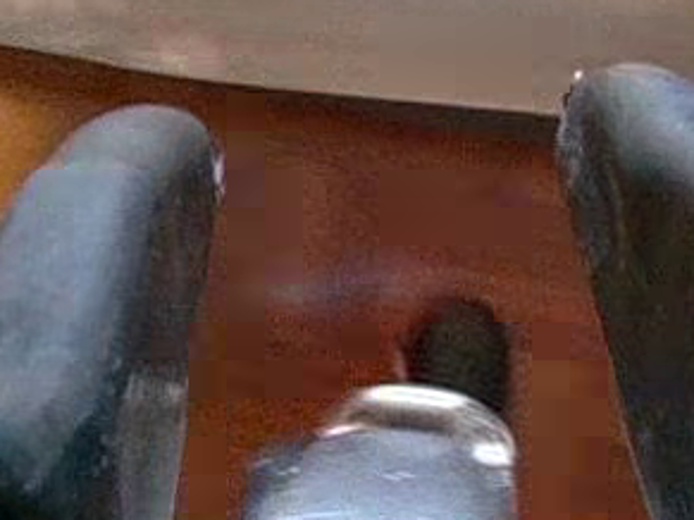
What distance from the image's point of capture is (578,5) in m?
0.323

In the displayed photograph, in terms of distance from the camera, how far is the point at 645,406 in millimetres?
78

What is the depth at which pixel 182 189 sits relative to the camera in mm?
80

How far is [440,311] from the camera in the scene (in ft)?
2.115

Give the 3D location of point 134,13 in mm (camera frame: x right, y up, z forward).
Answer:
(-91, 104, 409)

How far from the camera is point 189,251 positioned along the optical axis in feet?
0.265

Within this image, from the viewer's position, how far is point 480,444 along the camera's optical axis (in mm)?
251

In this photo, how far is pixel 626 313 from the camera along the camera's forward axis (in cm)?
8.1

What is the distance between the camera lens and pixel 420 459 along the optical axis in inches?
8.35

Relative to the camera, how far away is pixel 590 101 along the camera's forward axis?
0.090 m
